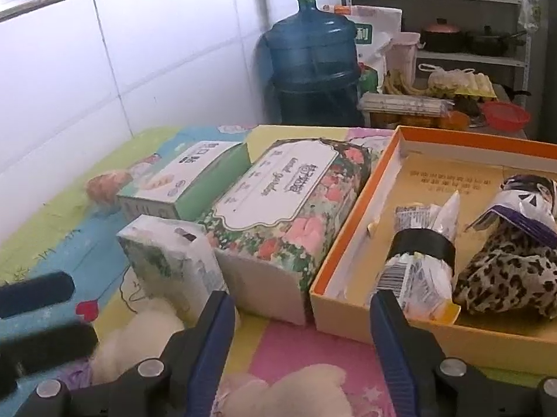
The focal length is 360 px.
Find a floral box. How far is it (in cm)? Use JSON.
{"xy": [274, 226], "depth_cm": 20.0}
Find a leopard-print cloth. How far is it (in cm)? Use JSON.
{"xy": [515, 274], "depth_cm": 16.7}
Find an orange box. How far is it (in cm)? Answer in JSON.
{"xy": [554, 350], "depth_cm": 13.4}
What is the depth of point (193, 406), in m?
0.073
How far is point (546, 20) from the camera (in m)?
1.567
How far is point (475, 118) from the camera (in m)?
1.134
